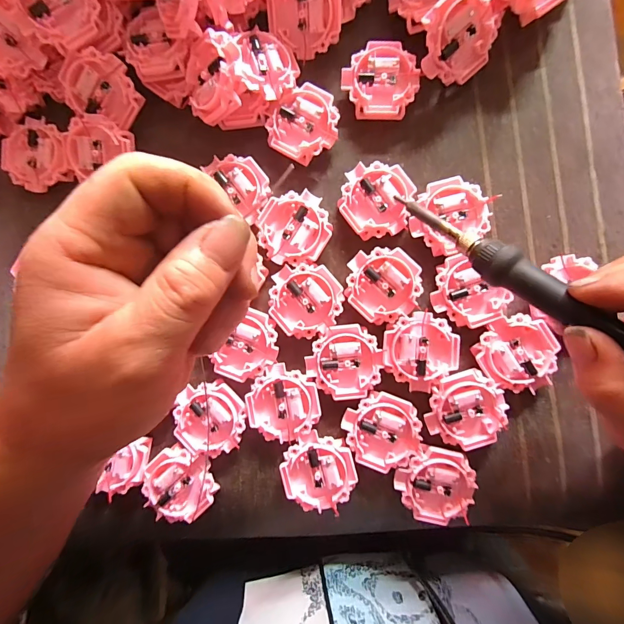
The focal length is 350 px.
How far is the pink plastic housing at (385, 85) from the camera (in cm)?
25.5
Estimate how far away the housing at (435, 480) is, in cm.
24.7
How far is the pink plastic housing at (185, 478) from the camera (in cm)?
25.9
